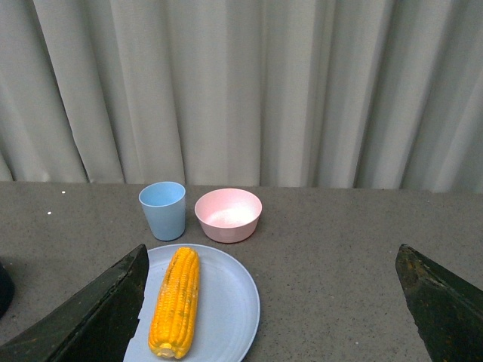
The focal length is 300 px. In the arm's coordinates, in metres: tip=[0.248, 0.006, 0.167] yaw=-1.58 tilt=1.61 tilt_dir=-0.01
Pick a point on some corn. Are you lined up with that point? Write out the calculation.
Corn: pixel (171, 331)
Spot straight below the gripper: below the picture
Error right in the picture ≈ -0.090 m
Error up in the picture ≈ 0.134 m
Picture right, in the arm's axes = (cos(yaw), sin(yaw)) = (cos(-1.58), sin(-1.58)) = (-0.009, -1.000)
Picture up, in the arm's axes = (-sin(yaw), cos(yaw)) = (1.000, -0.009)
Move = error right × picture right + error up × picture up = -0.090 × (-0.009, -1.000) + 0.134 × (1.000, -0.009) = (0.135, 0.089) m
Goal = tip + move = (0.248, 0.006) + (0.135, 0.089) = (0.383, 0.095) m
Distance to move = √(0.135² + 0.089²) = 0.162 m
Lined up (within 0.02 m)? 0.162 ≥ 0.02, so no
